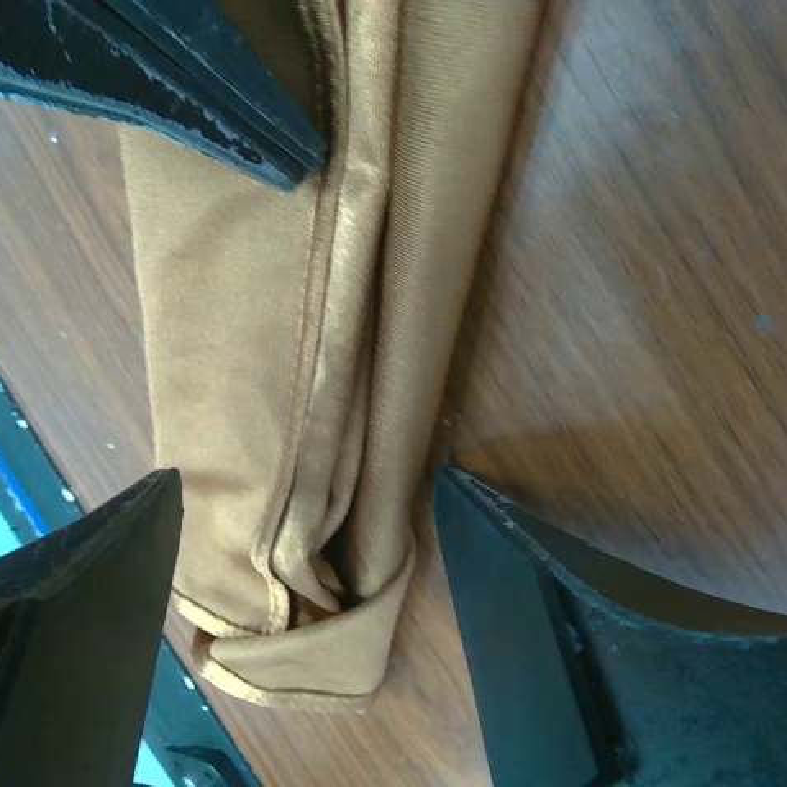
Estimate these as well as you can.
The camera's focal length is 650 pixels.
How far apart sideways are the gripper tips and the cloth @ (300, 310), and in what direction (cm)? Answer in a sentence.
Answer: The left-right offset of the cloth with respect to the end effector is 0.2 cm left.
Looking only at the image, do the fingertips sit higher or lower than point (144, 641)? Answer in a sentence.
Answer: In the image, the fingertips appear higher than point (144, 641).
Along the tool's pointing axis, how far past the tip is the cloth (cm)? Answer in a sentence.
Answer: Along where the gripper points, the separation between its tips and the cloth is 2.6 cm.
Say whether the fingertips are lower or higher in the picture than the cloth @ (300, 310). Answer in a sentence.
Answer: In the picture, the fingertips appear lower than the cloth @ (300, 310).
